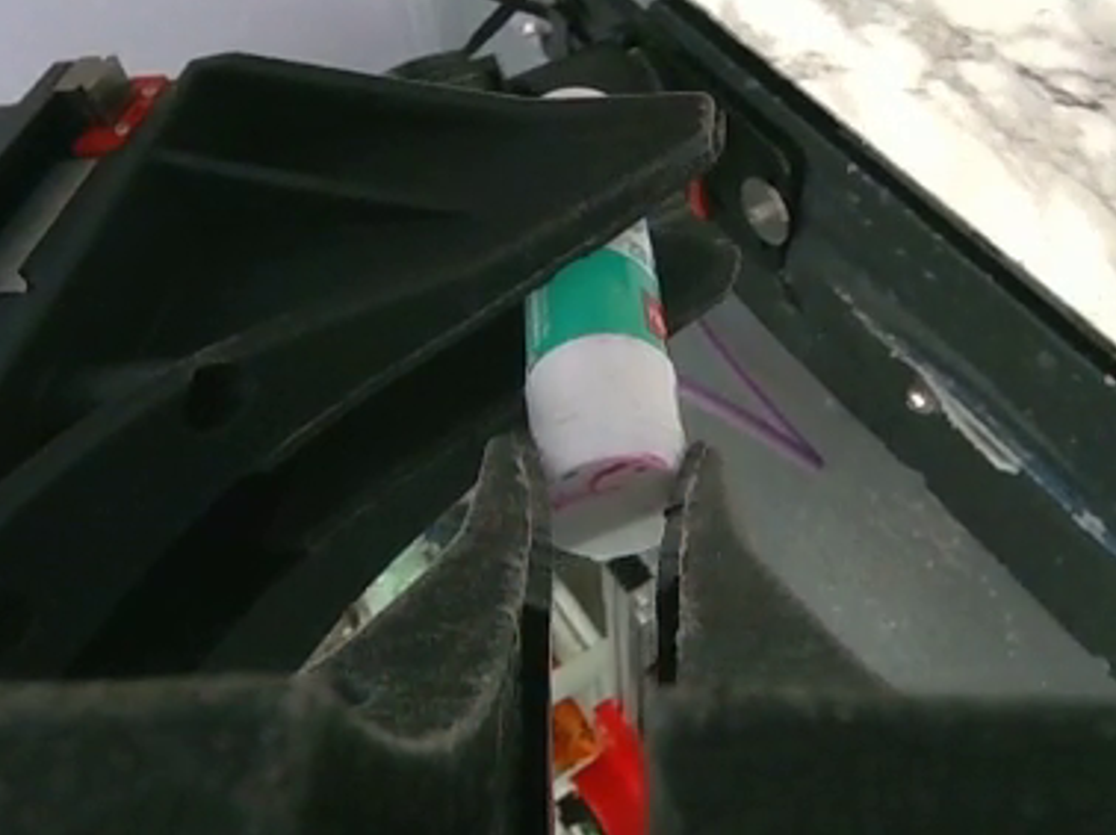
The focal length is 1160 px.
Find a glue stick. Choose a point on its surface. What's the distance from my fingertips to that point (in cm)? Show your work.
Where the fingertips would meet: pixel (636, 464), depth ≈ 14.9 cm
Glue stick: pixel (603, 390), depth ≈ 14.6 cm
Forward = object depth - fingertip depth = 14.6 - 14.9 = -0.3 cm
Right of the fingertips ≈ -0.4 cm
Down from the fingertips ≈ -1.0 cm
Distance = √(forward² + right² + down²) = √((-0.3)² + (-0.4)² + (-1.0)²) = 1.1 cm
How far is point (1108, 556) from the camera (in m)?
0.402
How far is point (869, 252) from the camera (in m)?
0.448
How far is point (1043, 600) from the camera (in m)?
0.447
